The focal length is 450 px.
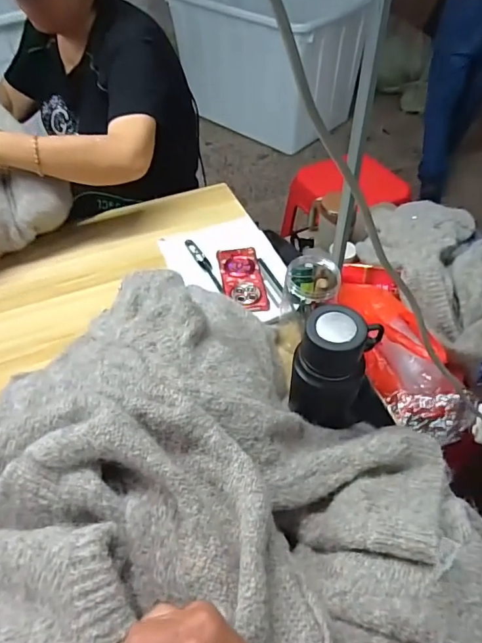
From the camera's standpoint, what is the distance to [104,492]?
0.368 m

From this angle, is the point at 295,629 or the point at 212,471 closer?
the point at 295,629

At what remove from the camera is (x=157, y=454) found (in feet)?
1.236

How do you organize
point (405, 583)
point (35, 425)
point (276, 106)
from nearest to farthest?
point (405, 583)
point (35, 425)
point (276, 106)

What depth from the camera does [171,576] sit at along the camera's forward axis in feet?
1.133

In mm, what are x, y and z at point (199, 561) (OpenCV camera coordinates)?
(-33, 189, 356)

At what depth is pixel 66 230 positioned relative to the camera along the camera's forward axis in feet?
3.143

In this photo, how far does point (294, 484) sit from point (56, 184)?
71.0 centimetres

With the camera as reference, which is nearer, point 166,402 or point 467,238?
point 166,402

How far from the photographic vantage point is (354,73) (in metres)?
2.351

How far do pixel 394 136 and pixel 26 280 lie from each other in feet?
7.365

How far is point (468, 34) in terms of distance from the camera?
1758 millimetres

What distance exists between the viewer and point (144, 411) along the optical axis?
418 mm

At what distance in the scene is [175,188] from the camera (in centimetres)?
116.9

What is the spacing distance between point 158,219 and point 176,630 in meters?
0.840

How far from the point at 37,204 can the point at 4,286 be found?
0.164m

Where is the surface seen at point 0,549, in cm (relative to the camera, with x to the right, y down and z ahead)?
(-18.7, 17.7, 35.9)

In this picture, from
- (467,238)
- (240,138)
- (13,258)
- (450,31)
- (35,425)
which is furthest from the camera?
(240,138)

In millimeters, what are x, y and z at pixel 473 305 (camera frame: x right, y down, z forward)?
(438, -30, 836)

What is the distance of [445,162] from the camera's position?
2049mm

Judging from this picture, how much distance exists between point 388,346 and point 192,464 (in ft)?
1.585

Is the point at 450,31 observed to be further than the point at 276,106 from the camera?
No

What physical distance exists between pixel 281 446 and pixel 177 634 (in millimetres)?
233
